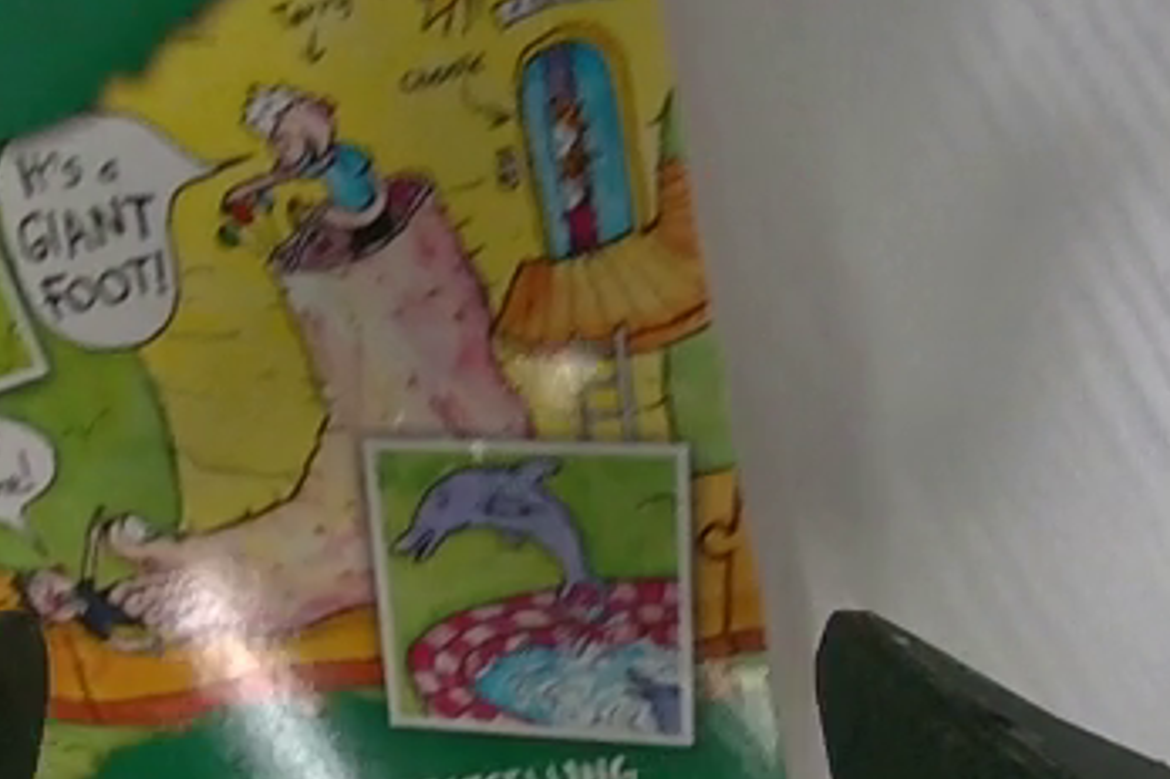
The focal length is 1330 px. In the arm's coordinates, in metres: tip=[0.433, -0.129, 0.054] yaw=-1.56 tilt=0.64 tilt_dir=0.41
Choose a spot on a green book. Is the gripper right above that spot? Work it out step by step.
Green book: pixel (227, 318)
Spot straight below the gripper: (457, 583)
Offset right in the picture ≈ -0.028 m
Offset up in the picture ≈ 0.031 m
Picture right, in the arm's axes = (cos(yaw), sin(yaw)) = (cos(-1.56), sin(-1.56)) = (0.011, -1.000)
Picture up, in the arm's axes = (-sin(yaw), cos(yaw)) = (1.000, 0.011)
Move = offset right · picture right + offset up · picture up = -0.028 · (0.011, -1.000) + 0.031 · (1.000, 0.011) = (0.031, 0.028) m
Goal = tip + move = (0.433, -0.129) + (0.031, 0.028) = (0.464, -0.101) m
Distance to move = √(0.031² + 0.028²) = 0.042 m
Lined up (within 0.02 m)? 0.042 ≥ 0.02, so no
